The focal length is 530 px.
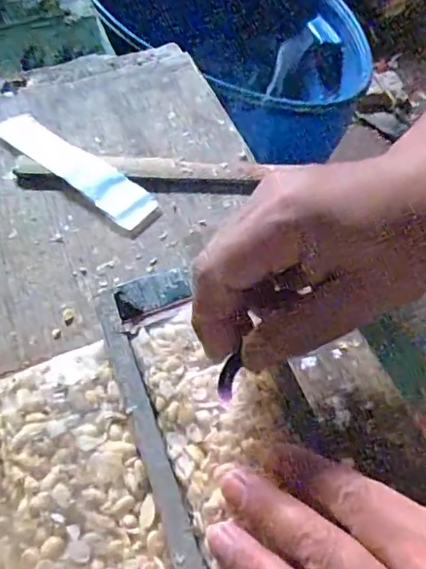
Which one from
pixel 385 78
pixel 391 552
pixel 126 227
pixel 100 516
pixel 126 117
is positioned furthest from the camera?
pixel 385 78

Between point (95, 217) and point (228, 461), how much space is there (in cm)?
20.3

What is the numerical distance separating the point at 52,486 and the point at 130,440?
1.60 inches

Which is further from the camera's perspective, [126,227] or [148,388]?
[126,227]

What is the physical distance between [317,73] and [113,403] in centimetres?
98.1

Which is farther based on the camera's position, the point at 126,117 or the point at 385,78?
the point at 385,78

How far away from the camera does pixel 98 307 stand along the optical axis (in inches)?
11.64

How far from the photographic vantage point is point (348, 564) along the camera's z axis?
0.195 metres

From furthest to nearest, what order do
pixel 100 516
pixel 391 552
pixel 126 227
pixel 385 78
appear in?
pixel 385 78 → pixel 126 227 → pixel 100 516 → pixel 391 552

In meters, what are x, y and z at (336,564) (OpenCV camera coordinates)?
(0.045, 0.102, 0.197)

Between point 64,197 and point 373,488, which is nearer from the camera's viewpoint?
point 373,488

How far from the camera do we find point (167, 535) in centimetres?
23.6

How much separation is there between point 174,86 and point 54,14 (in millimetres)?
181

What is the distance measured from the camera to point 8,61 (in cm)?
52.1

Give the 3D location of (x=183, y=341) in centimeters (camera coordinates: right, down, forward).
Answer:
(-1.6, 3.1, 28.2)

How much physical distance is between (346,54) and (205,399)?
39.70 inches

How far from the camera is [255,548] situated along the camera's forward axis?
0.712 feet

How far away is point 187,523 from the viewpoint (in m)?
0.240

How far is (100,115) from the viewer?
16.77 inches

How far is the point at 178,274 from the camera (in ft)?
1.006

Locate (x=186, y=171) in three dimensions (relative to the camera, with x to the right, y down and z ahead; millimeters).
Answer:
(-20, -84, 389)

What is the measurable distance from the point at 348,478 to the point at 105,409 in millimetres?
121

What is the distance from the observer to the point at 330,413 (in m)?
0.300
